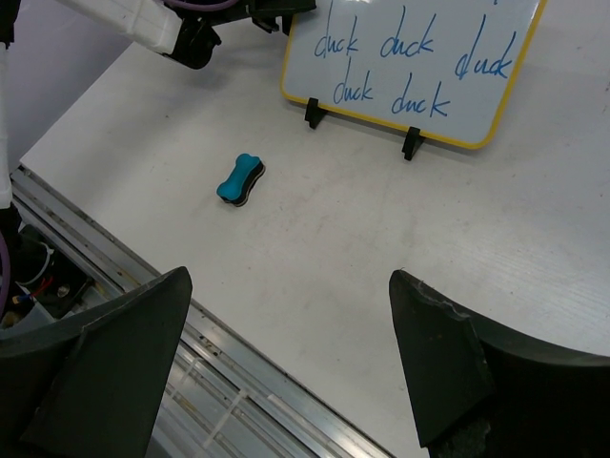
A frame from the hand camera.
**Question:** Give me the width of the blue eraser @ <233, 191>, please. Tell me briefly.
**Answer:** 3.4cm

**Question:** Measure the blue eraser @ <233, 191> for me, longest side. Tell me briefly.
**Answer:** 7.3cm.

**Question:** I want to know how far the blue writing @ <393, 47> is from the camera. Answer in a sentence.
**Answer:** That's 44.1cm.

**Question:** I'd like to know the distance between the blue writing @ <393, 47> and the blue eraser @ <233, 191>. Answer in a sentence.
**Answer:** They're about 26.3cm apart.

